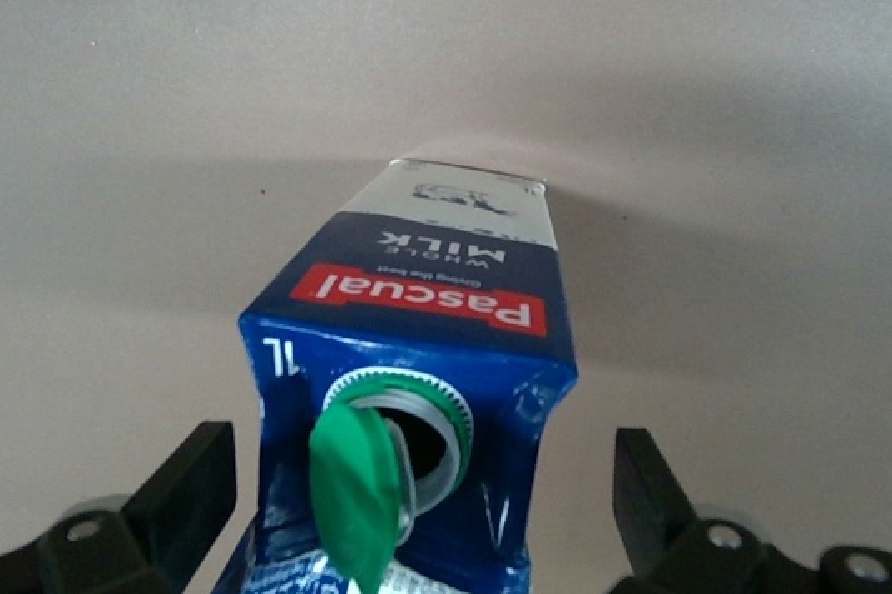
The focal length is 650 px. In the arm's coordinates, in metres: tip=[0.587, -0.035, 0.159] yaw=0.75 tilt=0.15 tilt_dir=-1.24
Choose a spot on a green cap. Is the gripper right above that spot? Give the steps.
Green cap: at (355, 470)
Going straight down, the gripper lands at: (425, 462)
Offset right in the image ≈ -0.007 m
Offset up in the image ≈ 0.027 m
Image right, in the arm's axes = (cos(yaw), sin(yaw)) = (cos(0.75), sin(0.75)) = (0.732, 0.682)
Image up, in the arm's axes = (-sin(yaw), cos(yaw)) = (-0.682, 0.732)
Move = offset right × image right + offset up × image up = -0.007 × (0.732, 0.682) + 0.027 × (-0.682, 0.732) = (-0.024, 0.015) m
New position = tip + move = (0.587, -0.035) + (-0.024, 0.015) = (0.563, -0.020) m
Length of the move = √((-0.024)² + 0.015²) = 0.028 m
Lined up (within 0.02 m)? 0.028 ≥ 0.02, so no
